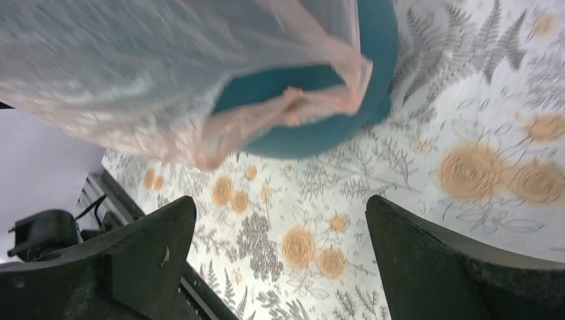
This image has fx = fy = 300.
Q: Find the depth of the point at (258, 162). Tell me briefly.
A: Roughly 37.7 cm from the viewpoint.
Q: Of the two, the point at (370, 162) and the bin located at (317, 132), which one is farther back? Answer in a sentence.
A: The farther one is the point at (370, 162).
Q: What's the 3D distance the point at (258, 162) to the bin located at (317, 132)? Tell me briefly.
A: 14.8 cm
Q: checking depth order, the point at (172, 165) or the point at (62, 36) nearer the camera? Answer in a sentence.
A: The point at (62, 36) is closer.
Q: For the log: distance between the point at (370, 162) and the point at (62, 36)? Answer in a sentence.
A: That's roughly 24.3 cm.
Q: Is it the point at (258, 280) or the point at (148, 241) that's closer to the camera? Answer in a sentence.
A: It looks like the point at (148, 241) is nearer.
